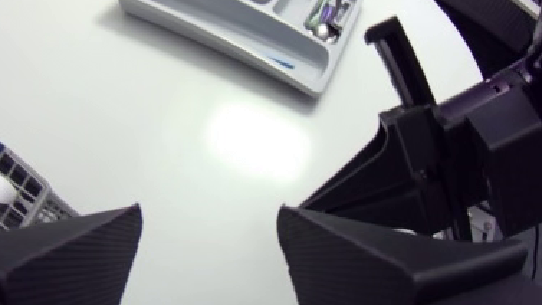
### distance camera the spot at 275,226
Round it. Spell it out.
thirty-five centimetres

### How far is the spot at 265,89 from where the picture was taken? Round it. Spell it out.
forty-three centimetres

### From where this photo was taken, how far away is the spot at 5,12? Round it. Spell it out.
forty-two centimetres

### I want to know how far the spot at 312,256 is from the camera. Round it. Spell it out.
nine centimetres

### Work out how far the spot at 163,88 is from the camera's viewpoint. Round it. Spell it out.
forty centimetres

